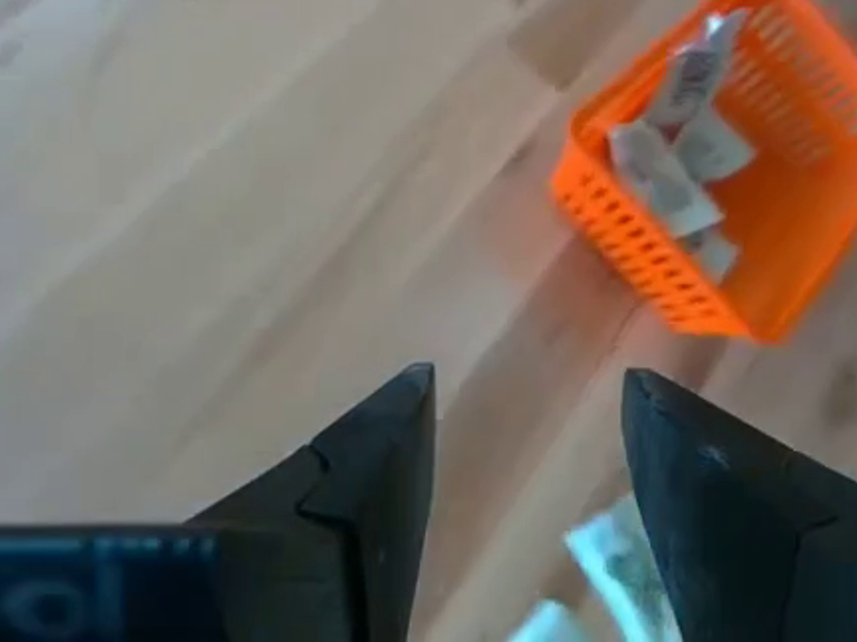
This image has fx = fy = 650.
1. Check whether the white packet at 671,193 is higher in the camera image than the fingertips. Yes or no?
Yes.
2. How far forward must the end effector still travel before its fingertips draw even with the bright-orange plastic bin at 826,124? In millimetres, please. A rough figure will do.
Approximately 230 mm.
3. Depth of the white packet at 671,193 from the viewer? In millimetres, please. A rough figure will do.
Somewhere near 287 mm.
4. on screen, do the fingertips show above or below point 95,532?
The fingertips appear above point 95,532 in the image.
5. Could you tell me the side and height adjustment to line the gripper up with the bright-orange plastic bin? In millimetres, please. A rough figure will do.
Translate 160 mm to the right and 25 mm up.
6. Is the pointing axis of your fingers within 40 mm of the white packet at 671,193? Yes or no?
No
